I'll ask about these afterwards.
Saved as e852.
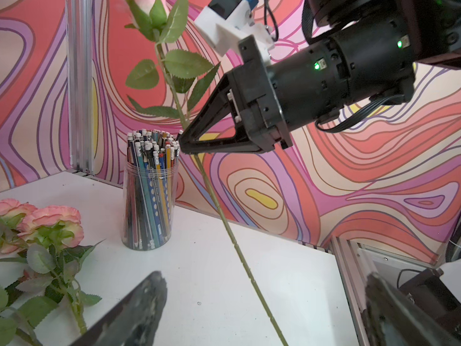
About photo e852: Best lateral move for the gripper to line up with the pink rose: left.
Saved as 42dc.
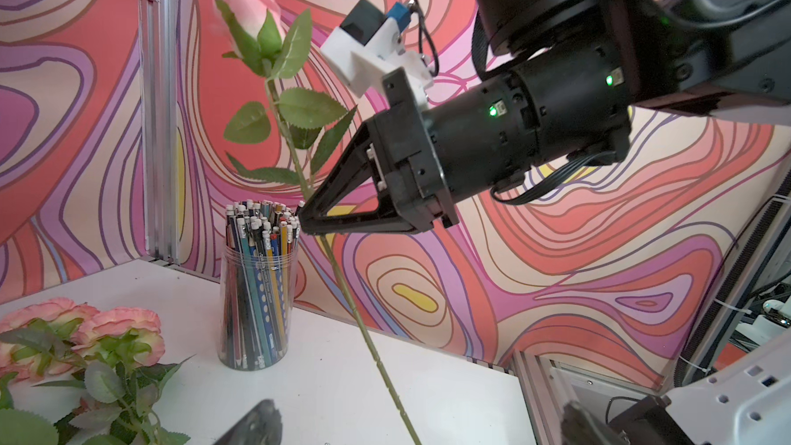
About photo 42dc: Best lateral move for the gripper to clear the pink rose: right.
